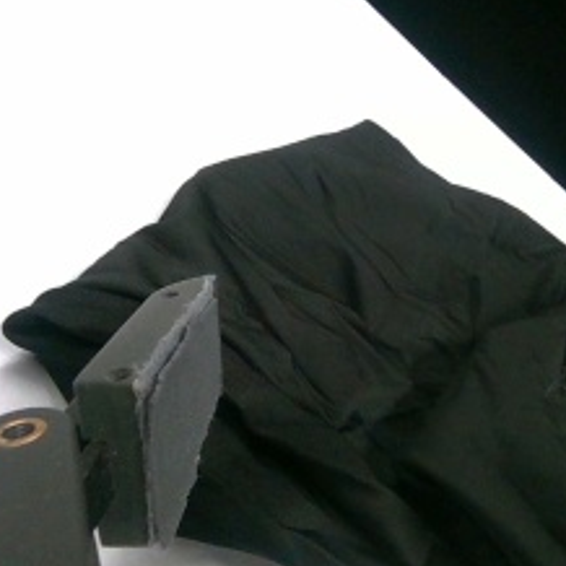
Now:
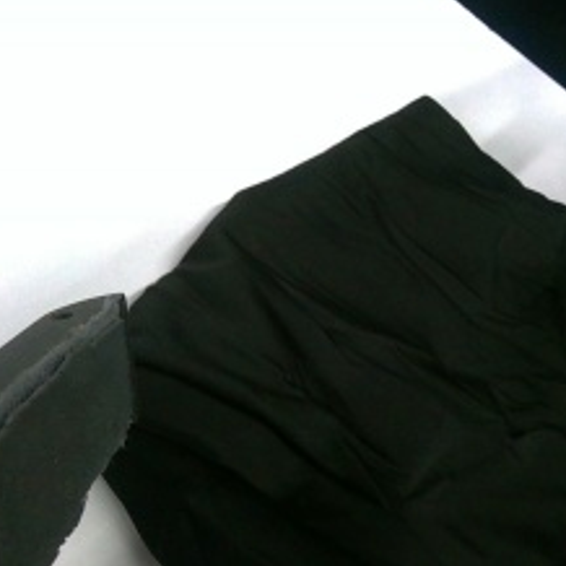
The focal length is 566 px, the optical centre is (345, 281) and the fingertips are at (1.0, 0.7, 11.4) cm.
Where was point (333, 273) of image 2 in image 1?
[286, 245]
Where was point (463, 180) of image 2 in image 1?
[403, 184]
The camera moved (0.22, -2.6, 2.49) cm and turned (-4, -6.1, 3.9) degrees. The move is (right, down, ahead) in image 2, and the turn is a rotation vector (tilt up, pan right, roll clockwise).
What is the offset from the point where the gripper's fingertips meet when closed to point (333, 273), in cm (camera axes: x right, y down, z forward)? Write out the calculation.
Match in image 1: (286, 245)
Lens distortion: small
Without the rotation = (286, 245) rotated by (4, 6.1, -3.9) degrees = (343, 207)
Parallax in y = 207 - 273 = -66 px
Pixels from centre = 207 - 281 = -74 px
Depth = (focal length · move down - pixels from centre · move ahead) / parallax = (566 · (-2.6) - (-74) · 2.49) / (-66) = (-1471.6 - (-184.26)) / (-66) = -1287.34 / (-66) = 19.5 cm
Right of the camera = (x - centre x) · depth / focal length = (333 - 345) · 19.5 / 566 = -0.4 cm
Down from the camera = (y - centre y) · depth / focal length = (273 - 281) · 19.5 / 566 = -0.3 cm
Offset = (right, down, depth) - fingertips = (-0.4, -0.3, 19.5) - (1.0, 0.7, 11.4) = (-1.4, -1.0, 8.1) cm
Would the fingertips close on that exact spot? no
